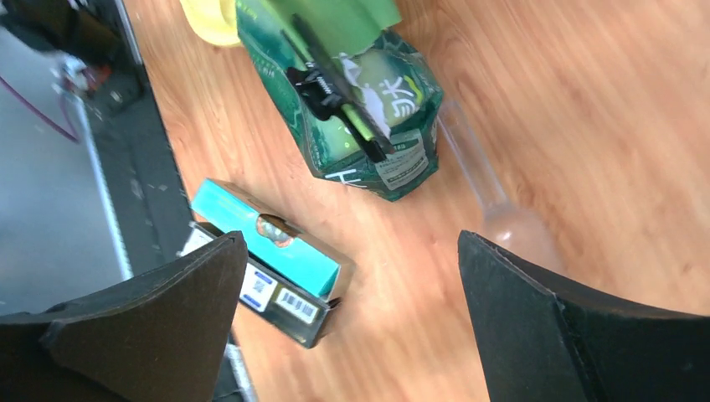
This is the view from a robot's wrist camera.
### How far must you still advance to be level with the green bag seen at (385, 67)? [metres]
0.133 metres

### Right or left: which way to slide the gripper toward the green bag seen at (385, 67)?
right

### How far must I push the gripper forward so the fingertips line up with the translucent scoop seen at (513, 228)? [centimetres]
11.8 centimetres

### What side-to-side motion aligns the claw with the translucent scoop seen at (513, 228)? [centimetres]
right: 15.6 centimetres

